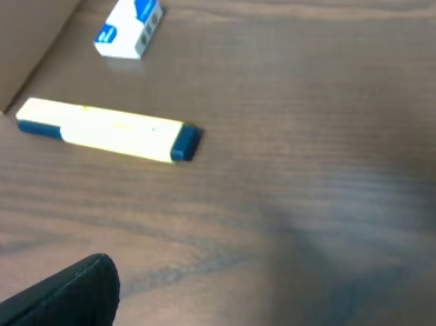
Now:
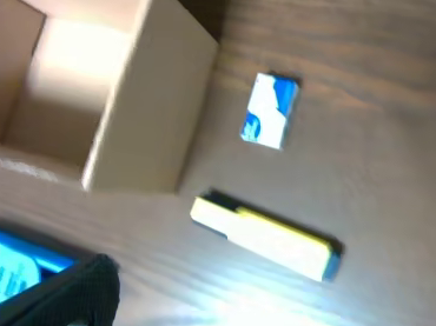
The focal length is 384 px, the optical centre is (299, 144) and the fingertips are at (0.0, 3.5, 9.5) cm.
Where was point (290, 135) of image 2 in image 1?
[150, 47]
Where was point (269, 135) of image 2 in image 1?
[124, 38]
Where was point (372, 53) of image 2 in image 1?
out of view
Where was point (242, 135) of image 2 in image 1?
[95, 43]
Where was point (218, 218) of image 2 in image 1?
[52, 113]
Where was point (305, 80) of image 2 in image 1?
[169, 8]
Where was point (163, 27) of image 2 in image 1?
out of view
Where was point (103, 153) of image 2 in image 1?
out of view
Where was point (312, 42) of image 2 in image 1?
out of view
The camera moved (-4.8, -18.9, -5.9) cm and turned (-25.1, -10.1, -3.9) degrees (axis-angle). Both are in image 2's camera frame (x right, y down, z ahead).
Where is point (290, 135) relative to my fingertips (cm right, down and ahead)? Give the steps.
In image 1: (150, 47)
Lens distortion: small
With the camera's turn undone = (150, 47) rotated by (25.1, 10.1, 3.9) degrees = (212, -168)
Disparity in y = -168 − 135 = -303 px
Pixels from centre = -168 − 144 = -312 px
Depth = (focal length × move down − pixels from centre × move ahead) ÷ disparity = (384 × (-18.9) − (-312) × (-5.9)) ÷ (-303) = (-7257.6 − 1840.8) ÷ (-303) = -9098.4 ÷ (-303) = 30.0 cm
Right of the camera = (x − centre x) × depth ÷ focal length = (290 − 299) × 30.0 ÷ 384 = -0.7 cm
Down from the camera = (y − centre y) × depth ÷ focal length = (135 − 144) × 30.0 ÷ 384 = -0.7 cm
Offset = (right, down, depth) − fingertips = (-0.7, -0.7, 30.0) − (0.0, 3.5, 9.5) = (-0.7, -4.2, 20.5) cm
Between the fingers? no
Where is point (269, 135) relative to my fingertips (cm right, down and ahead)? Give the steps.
In image 1: (124, 38)
Lens distortion: small
With the camera's turn undone = (124, 38) rotated by (25.1, 10.1, 3.9) degrees = (183, -180)
Disparity in y = -180 − 135 = -315 px
Pixels from centre = -180 − 144 = -324 px
Depth = (focal length × move down − pixels from centre × move ahead) ÷ disparity = (384 × (-18.9) − (-324) × (-5.9)) ÷ (-315) = (-7257.6 − 1911.6) ÷ (-315) = -9169.2 ÷ (-315) = 29.1 cm
Right of the camera = (x − centre x) × depth ÷ focal length = (269 − 299) × 29.1 ÷ 384 = -2.3 cm
Down from the camera = (y − centre y) × depth ÷ focal length = (135 − 144) × 29.1 ÷ 384 = -0.7 cm
Offset = (right, down, depth) − fingertips = (-2.3, -0.7, 29.1) − (0.0, 3.5, 9.5) = (-2.3, -4.2, 19.6) cm
Between the fingers? no
